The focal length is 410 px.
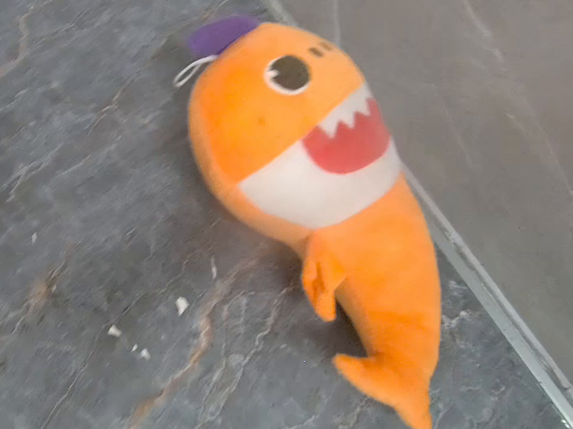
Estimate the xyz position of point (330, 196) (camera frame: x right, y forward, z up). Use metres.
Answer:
(0.020, 0.237, 0.008)

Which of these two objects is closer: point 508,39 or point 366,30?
point 508,39

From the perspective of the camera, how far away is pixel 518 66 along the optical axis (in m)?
0.322

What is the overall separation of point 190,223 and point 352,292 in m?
0.115

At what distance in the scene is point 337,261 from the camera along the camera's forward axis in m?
0.249

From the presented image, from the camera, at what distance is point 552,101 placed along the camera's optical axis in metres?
0.316

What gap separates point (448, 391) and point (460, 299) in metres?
0.060

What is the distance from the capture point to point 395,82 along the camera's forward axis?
39.7 centimetres

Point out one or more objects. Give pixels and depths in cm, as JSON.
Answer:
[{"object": "orange plush toy", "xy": [301, 136], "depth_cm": 22.5}]

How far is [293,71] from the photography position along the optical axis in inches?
9.06

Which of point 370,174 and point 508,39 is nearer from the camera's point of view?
point 370,174

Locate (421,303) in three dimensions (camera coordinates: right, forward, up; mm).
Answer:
(70, 255, -47)

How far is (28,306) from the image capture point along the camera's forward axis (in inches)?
9.03

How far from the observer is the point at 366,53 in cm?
40.8

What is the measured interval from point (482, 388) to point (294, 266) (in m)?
0.134

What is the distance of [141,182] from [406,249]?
17.8 centimetres

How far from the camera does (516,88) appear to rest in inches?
12.94

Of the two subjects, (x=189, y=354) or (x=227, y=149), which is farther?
(x=189, y=354)
